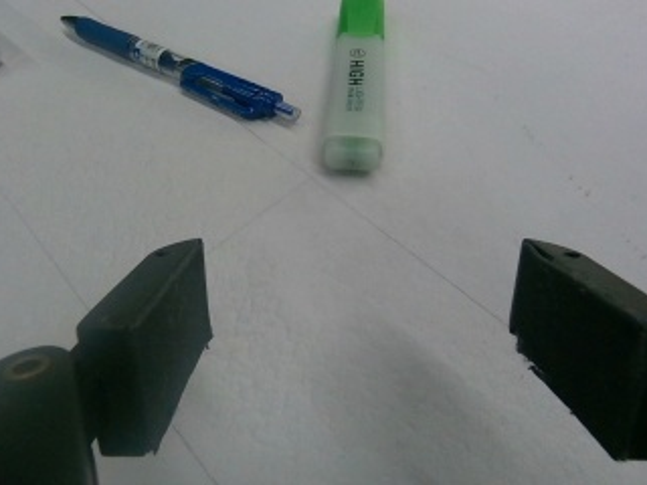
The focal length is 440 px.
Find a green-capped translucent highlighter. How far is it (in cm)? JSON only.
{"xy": [352, 146], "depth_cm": 16.7}
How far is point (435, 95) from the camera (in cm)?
20.3
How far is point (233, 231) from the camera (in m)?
0.161
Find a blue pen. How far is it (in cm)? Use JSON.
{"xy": [239, 95], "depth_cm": 19.3}
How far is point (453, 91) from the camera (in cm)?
20.5
